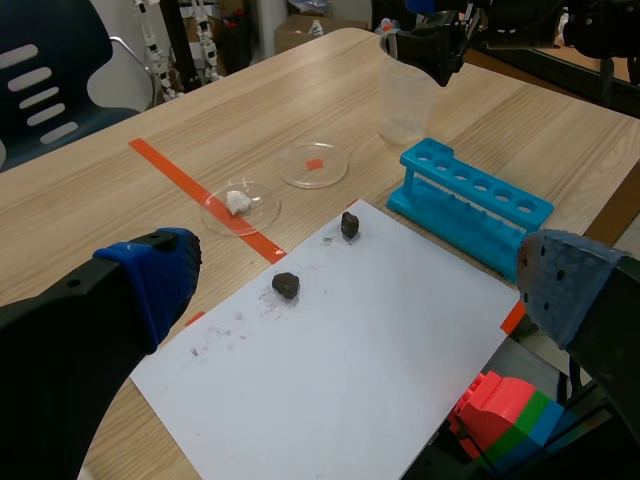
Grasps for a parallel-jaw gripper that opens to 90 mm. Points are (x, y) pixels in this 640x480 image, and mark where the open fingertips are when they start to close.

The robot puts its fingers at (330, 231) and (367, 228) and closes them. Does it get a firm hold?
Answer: Yes

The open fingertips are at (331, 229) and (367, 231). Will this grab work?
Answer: Yes

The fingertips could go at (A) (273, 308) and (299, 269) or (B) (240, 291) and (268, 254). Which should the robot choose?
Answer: A

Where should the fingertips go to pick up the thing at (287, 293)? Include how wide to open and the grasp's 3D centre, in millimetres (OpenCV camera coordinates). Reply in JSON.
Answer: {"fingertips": [[261, 291], [310, 284]], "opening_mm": 47, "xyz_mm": [-36, 40, 381]}

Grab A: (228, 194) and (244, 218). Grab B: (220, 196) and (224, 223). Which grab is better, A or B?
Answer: A

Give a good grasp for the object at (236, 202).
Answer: [[219, 209], [258, 200]]

